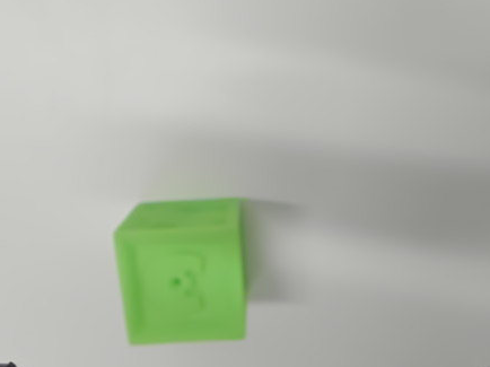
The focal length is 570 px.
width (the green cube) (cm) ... 5.3
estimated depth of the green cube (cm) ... 24.6
